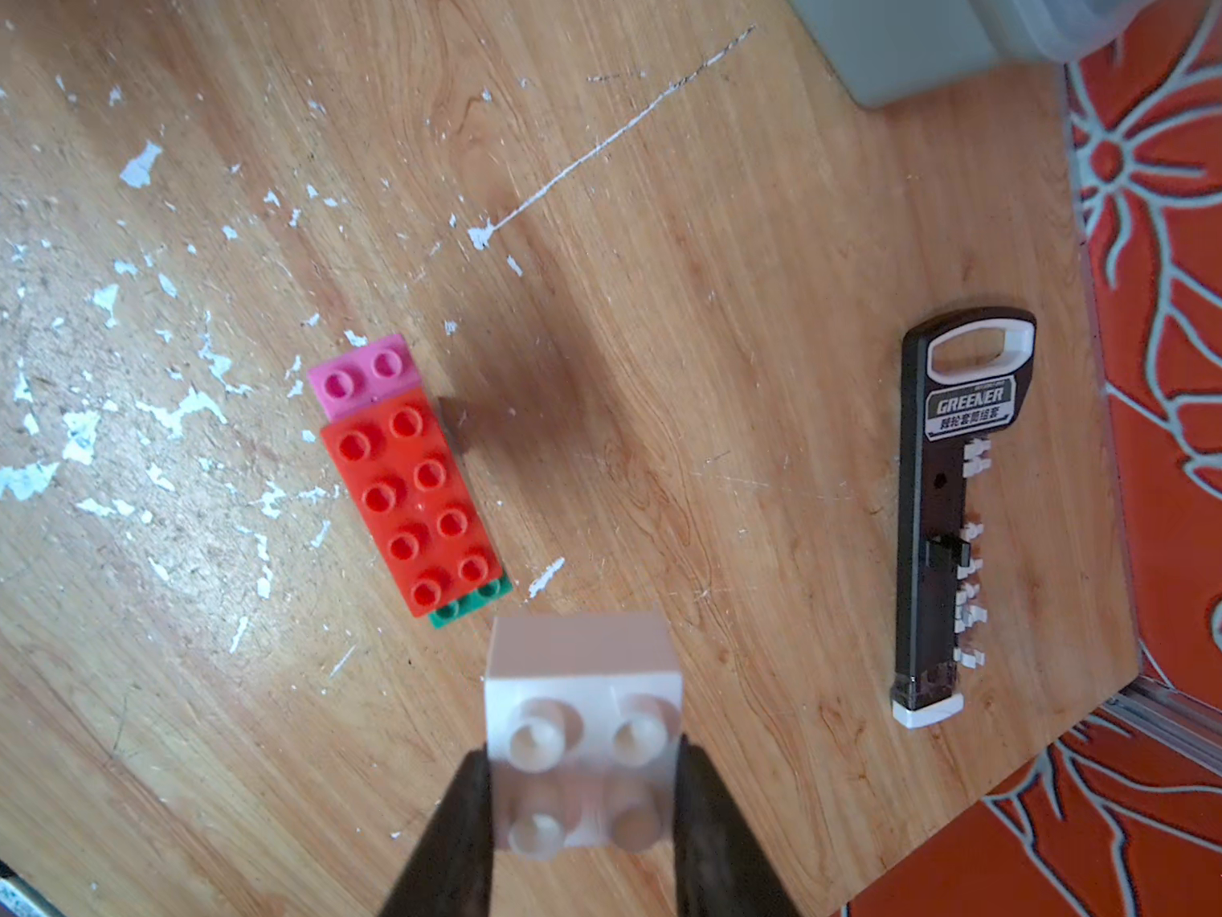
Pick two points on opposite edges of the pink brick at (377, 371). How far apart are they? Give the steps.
Actual span ≈ 3.1 cm
Edge pixels: (317, 397), (412, 357)
Span in pixels = √((412 - 317)² + (397 - 357)²) = 103 px
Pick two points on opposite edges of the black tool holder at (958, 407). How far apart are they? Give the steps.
Actual span ≈ 27.3 cm
Edge pixels: (933, 722), (971, 309)
Span in pixels = √((971 - 933)² + (722 - 309)²) = 415 px
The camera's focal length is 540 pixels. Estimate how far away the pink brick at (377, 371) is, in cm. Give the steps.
Depth = focal length · actual span / span in pixels = 540 · 3.1 / 103 = 16.3 cm
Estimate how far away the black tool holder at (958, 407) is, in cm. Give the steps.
Depth = focal length · actual span / span in pixels = 540 · 27.3 / 415 = 35.5 cm
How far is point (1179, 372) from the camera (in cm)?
37.4
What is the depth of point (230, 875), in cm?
29.7
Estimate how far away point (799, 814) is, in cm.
40.3
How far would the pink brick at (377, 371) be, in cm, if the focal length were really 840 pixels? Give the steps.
Depth = focal length · actual span / span in pixels = 840 · 3.1 / 103 = 25.3 cm
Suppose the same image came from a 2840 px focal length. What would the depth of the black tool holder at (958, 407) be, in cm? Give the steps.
Depth = focal length · actual span / span in pixels = 2840 · 27.3 / 415 = 186.8 cm
